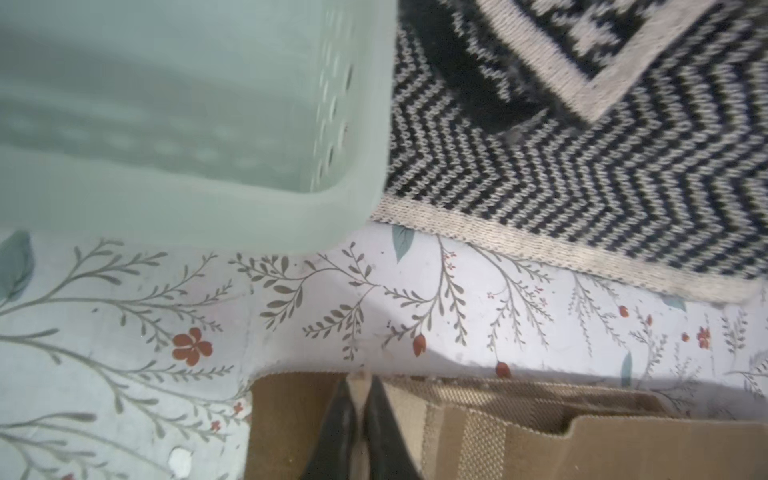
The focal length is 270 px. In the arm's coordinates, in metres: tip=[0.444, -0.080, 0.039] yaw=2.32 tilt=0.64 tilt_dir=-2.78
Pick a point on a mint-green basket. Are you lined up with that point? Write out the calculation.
Mint-green basket: at (208, 216)
Where the gripper would land if it went straight down: (365, 389)
Offset right in the image ≈ -0.041 m
Offset up in the image ≈ 0.047 m
Image right, in the arm's axes = (cos(yaw), sin(yaw)) = (cos(2.32), sin(2.32)) = (-0.681, 0.732)
Image up, in the arm's axes = (-sin(yaw), cos(yaw)) = (-0.732, -0.681)
Move = offset right × image right + offset up × image up = -0.041 × (-0.681, 0.732) + 0.047 × (-0.732, -0.681) = (-0.006, -0.062) m
New position = tip + move = (0.444, -0.080) + (-0.006, -0.062) = (0.438, -0.142) m
Length of the move = √((-0.006)² + (-0.062)²) = 0.062 m
Lined up (within 0.02 m)? 0.062 ≥ 0.02, so no
